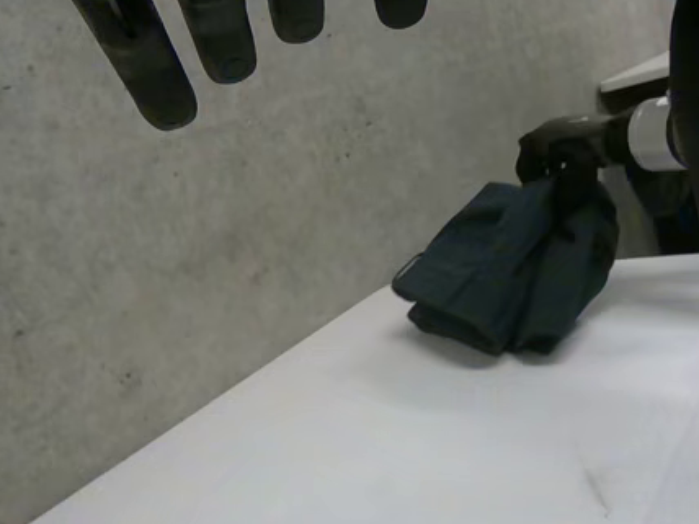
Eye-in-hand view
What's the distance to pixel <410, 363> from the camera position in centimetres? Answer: Looks like 68.0 centimetres.
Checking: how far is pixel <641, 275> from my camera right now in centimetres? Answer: 68.4 centimetres, roughly.
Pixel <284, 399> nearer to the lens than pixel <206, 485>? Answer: no
